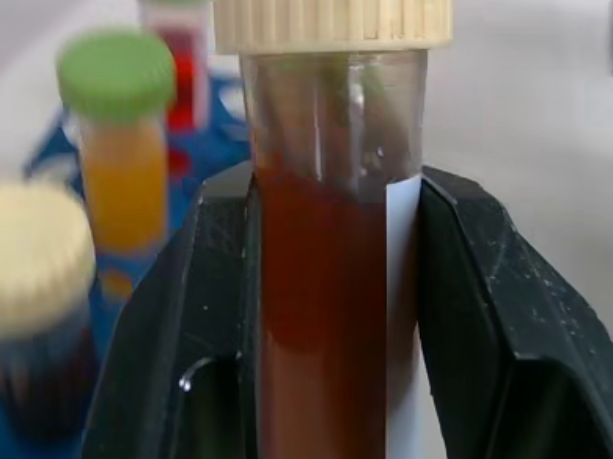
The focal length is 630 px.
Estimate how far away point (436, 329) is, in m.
0.081
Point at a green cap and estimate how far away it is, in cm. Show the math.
Location: (117, 74)
Opposite edges: (58, 76), (173, 76)
Apparent span = 173 - 58 = 115 px
Real span: about 3.3 cm
Depth = focal length * real span / apparent span = 630 * 3.3 / 115 = 18.1 cm
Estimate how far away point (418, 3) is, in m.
0.075
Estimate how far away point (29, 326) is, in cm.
13.4
